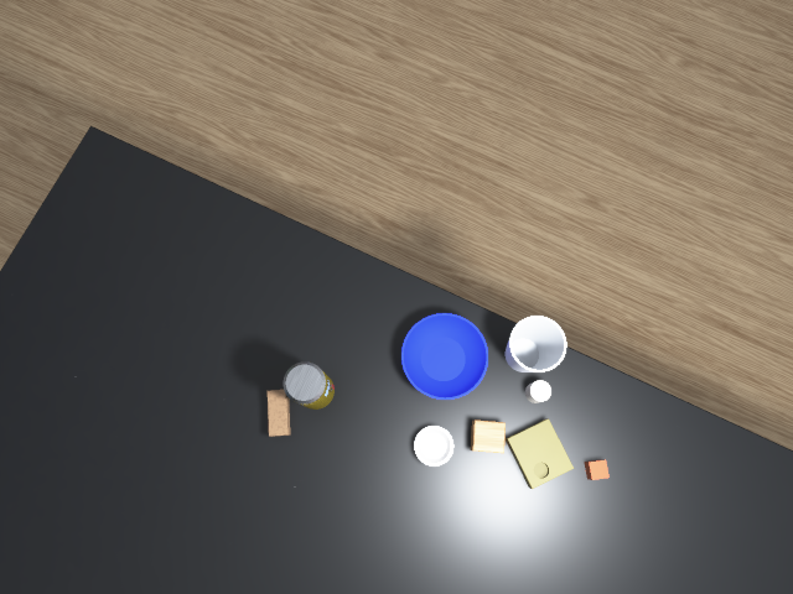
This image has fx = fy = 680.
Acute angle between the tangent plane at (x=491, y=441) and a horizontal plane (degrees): 0
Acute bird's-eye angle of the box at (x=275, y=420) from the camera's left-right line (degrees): 86
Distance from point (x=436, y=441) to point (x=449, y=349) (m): 0.131
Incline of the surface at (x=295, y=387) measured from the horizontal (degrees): 1
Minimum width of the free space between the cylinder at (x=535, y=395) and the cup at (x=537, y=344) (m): 0.013
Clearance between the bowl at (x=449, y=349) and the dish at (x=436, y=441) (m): 0.041
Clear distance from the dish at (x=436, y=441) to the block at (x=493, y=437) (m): 0.025
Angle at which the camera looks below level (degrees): 78
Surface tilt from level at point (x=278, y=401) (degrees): 0
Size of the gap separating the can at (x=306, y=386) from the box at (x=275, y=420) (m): 0.013
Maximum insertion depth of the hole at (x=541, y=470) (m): 0.010
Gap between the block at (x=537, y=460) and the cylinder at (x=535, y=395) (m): 0.024
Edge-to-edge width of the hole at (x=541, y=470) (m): 0.021
